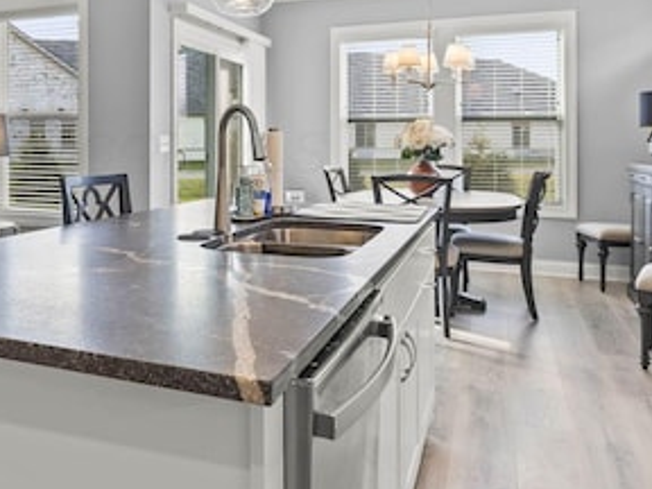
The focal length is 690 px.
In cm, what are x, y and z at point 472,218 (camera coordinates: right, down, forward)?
(86, -18, 453)

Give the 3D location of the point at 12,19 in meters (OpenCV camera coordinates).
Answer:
(-2.41, -1.73, 4.79)

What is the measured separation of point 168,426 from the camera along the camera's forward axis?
1.01 meters

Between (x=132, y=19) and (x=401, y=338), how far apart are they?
3529mm

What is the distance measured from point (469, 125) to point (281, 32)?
209 centimetres

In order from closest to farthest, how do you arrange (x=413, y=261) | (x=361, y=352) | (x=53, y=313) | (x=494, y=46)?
(x=53, y=313)
(x=361, y=352)
(x=413, y=261)
(x=494, y=46)

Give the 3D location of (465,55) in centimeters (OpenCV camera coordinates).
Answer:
(105, -149, 554)

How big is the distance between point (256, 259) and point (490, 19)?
5.58 meters

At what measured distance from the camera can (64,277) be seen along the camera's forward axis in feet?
4.59

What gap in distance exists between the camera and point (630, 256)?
595 cm

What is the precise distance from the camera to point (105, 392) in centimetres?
103

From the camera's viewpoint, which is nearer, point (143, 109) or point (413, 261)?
point (413, 261)

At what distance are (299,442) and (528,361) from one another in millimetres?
3258

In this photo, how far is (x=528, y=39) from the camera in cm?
658

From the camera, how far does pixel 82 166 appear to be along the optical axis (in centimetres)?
480

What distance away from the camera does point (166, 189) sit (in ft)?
16.1

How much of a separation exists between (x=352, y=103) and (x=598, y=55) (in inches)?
86.1

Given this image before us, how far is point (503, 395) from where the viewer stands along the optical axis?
357cm

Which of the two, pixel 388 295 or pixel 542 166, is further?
pixel 542 166

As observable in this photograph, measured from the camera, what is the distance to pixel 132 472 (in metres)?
1.03

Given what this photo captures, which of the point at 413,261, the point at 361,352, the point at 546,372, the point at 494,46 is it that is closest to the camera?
the point at 361,352

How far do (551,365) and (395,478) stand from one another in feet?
7.51

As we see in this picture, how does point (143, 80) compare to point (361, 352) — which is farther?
point (143, 80)
